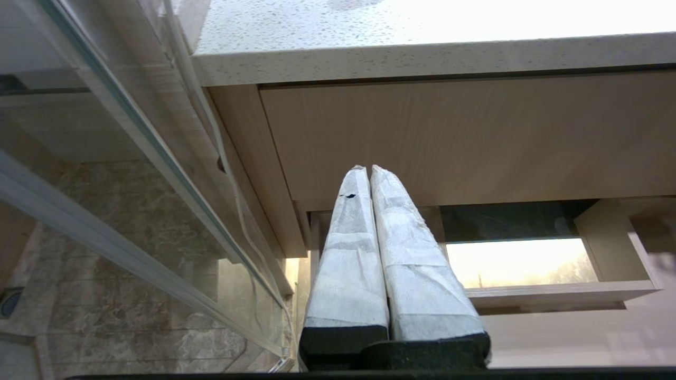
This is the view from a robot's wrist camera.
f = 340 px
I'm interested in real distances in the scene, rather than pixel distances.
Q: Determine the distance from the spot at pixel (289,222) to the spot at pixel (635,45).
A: 22.5in
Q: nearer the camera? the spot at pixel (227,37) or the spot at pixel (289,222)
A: the spot at pixel (227,37)
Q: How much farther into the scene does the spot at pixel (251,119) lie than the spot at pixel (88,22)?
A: 7.1in
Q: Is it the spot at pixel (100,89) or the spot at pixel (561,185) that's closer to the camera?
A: the spot at pixel (100,89)
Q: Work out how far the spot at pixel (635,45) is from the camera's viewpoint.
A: 13.5in
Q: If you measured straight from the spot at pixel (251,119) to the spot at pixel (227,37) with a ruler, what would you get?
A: 4.5in
